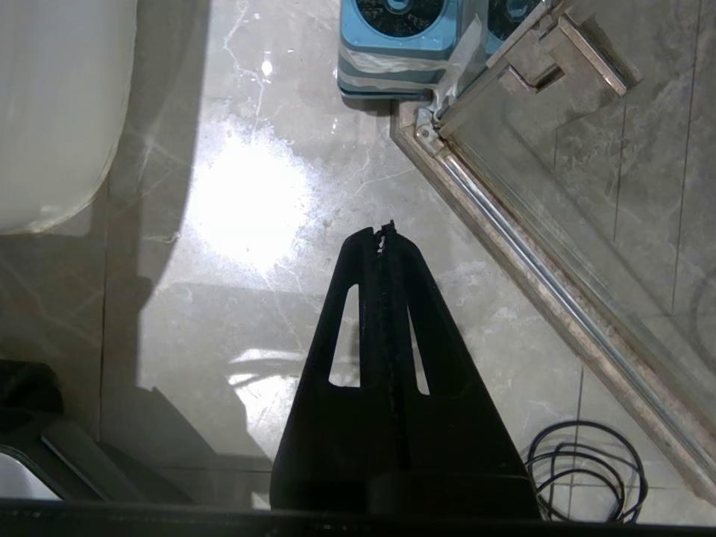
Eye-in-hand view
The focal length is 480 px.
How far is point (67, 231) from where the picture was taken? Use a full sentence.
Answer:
The scene depth at point (67, 231) is 0.559 meters.
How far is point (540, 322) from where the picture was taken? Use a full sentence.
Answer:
The scene depth at point (540, 322) is 0.601 meters.
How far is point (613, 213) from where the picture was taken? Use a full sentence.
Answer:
The scene depth at point (613, 213) is 0.564 meters.
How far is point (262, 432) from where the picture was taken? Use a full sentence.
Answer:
The scene depth at point (262, 432) is 0.587 meters.
